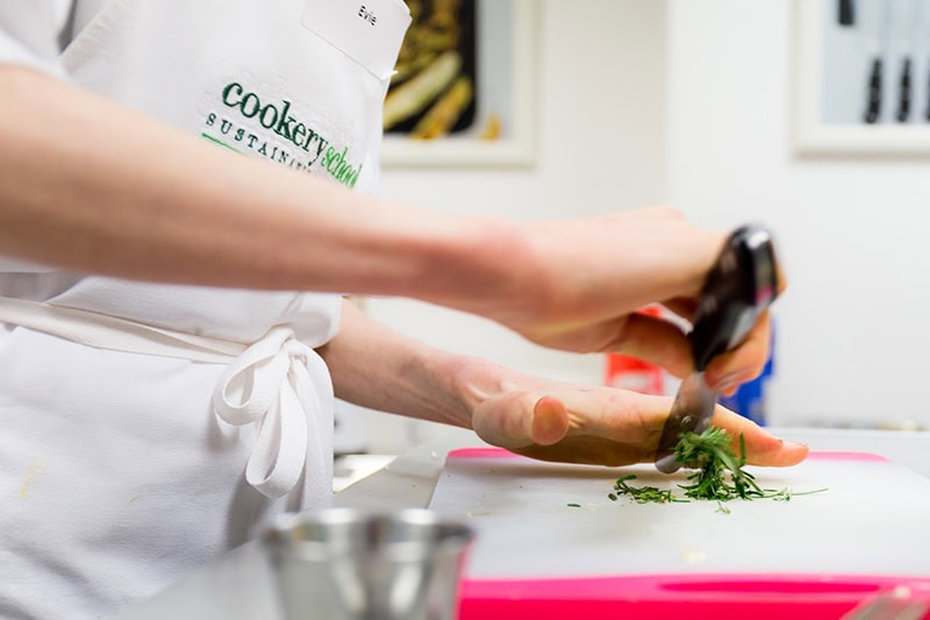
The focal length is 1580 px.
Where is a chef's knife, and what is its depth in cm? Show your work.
Location: (721, 328)
Edge pixels: (663, 470), (763, 228)
Apparent span = sqrt((763 - 663)^2 + (470 - 228)^2) = 262 px
Physical span ≈ 14.0 cm
Distance from the camera = focal length * physical span / apparent span = 1580 * 14.0 / 262 = 84.4 cm
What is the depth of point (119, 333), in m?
1.007
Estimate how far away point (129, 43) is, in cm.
98.9
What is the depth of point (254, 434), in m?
1.052
